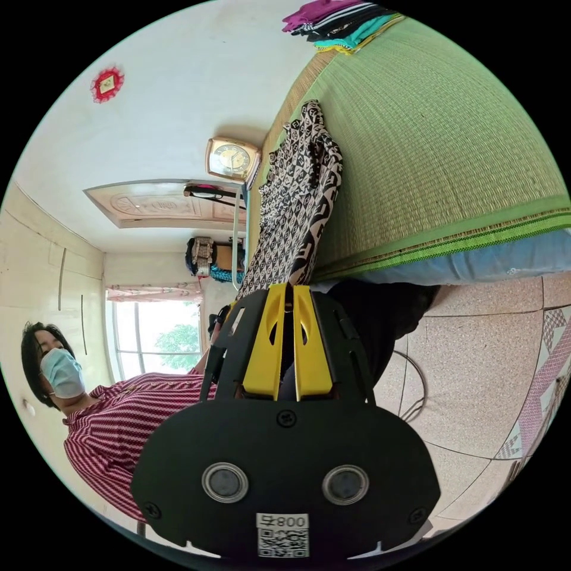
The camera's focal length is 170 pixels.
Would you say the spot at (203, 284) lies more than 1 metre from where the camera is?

Yep

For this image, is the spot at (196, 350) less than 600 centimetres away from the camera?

Yep

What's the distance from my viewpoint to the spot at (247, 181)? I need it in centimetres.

112.2 centimetres

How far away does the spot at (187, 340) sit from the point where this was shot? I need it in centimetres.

285.1 centimetres

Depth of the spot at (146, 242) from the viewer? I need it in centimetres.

217.3 centimetres

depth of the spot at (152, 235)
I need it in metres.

2.000 metres

